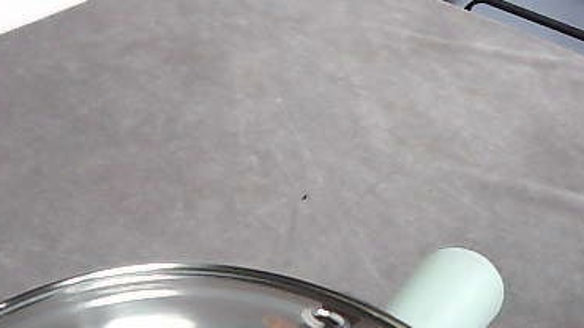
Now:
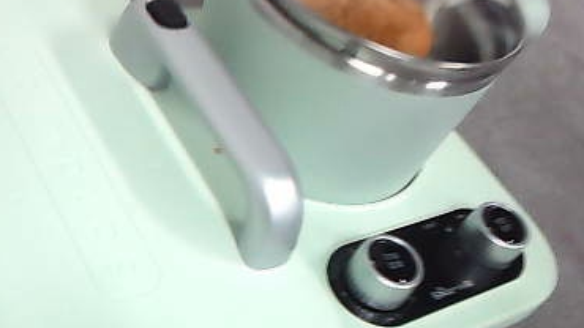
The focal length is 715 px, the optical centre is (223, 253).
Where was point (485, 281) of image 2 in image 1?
out of view
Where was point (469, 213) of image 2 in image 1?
out of view
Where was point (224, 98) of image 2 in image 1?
out of view
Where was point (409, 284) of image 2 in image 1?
out of view
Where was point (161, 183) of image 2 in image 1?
out of view
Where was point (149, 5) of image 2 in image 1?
out of view
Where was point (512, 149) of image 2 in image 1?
out of view
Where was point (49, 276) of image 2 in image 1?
out of view
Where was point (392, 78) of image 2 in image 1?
out of view
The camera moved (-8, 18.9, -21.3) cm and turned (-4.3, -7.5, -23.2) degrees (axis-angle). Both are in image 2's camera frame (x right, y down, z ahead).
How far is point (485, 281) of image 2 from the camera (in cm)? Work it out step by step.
In image 1: out of view, so can't triangulate
Depth ≈ 38.3 cm
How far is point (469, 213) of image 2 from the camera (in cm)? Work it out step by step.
In image 1: out of view, so can't triangulate
Depth ≈ 41.0 cm
